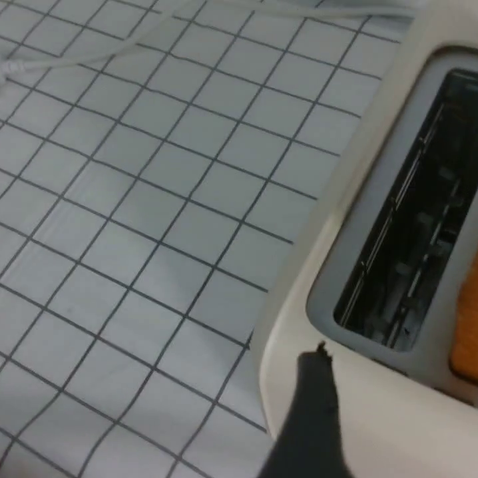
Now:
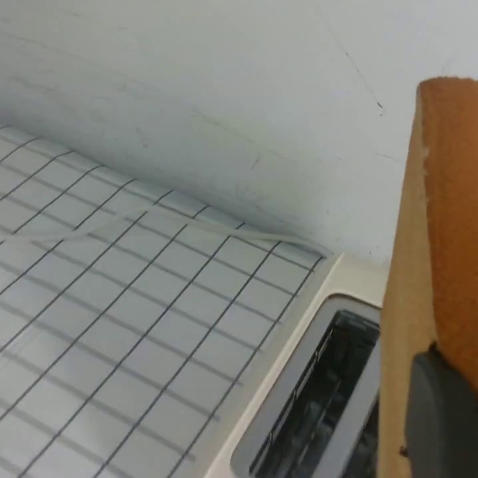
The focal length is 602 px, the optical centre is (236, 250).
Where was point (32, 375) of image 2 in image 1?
[97, 220]
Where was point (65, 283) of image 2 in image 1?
[121, 109]
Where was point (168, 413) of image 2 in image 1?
[250, 247]
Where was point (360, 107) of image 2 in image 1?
out of view
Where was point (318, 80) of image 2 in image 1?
out of view
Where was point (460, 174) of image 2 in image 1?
out of view
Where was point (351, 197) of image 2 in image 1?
out of view
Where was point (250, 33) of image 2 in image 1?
out of view
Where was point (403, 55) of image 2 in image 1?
out of view
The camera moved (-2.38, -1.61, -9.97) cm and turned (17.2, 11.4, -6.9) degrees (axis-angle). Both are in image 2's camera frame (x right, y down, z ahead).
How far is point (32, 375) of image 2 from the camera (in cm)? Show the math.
In image 1: (97, 220)
Lens distortion: small
Corrected for the turn = (97, 220) rotated by (-17.2, -11.4, 6.9) degrees = (-50, 382)
Disparity in x = -50 - 32 = -82 px
Pixels from centre = -50 - 236 = -286 px
Depth = (focal length * move right - pixels from centre * move ahead) / disparity = (602 * (-2.38) - (-286) * (-9.97)) / (-82) = (-1432.76 - 2851.42) / (-82) = -4284.18 / (-82) = 52.2 cm
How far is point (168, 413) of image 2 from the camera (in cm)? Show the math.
In image 1: (250, 247)
Lens distortion: small
Corrected for the turn = (250, 247) rotated by (-17.2, -11.4, 6.9) degrees = (115, 429)
Disparity in x = 115 - 168 = -53 px
Pixels from centre = 115 - 236 = -121 px
Depth = (focal length * move right - pixels from centre * move ahead) / disparity = (602 * (-2.38) - (-121) * (-9.97)) / (-53) = (-1432.76 - 1206.37) / (-53) = -2639.13 / (-53) = 49.8 cm
